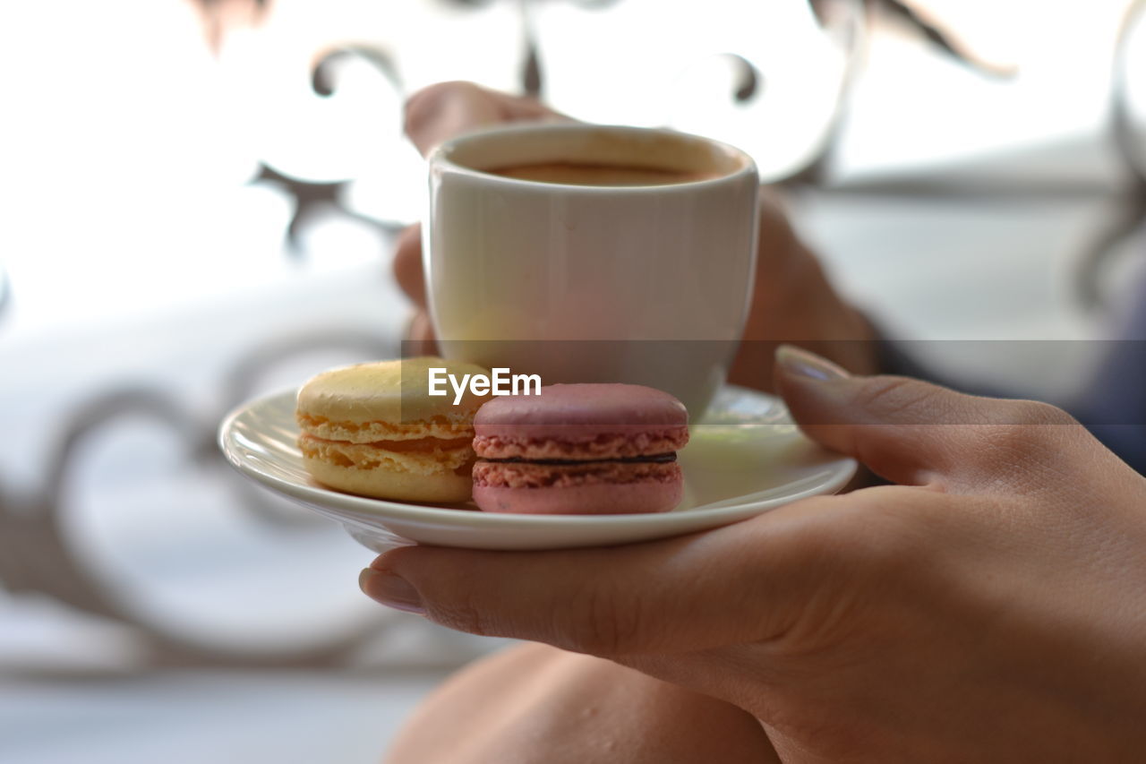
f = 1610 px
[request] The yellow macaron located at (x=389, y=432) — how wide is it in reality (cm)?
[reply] About 3.6 centimetres.
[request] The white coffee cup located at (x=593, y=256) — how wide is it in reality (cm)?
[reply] About 7.2 centimetres.
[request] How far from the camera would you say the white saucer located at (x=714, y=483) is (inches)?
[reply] About 13.9 inches.
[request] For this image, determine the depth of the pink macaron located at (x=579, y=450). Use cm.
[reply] About 30.6 centimetres.
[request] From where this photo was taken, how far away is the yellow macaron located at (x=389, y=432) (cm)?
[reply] About 32.1 centimetres.
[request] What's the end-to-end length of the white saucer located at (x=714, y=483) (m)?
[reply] About 0.129 metres.
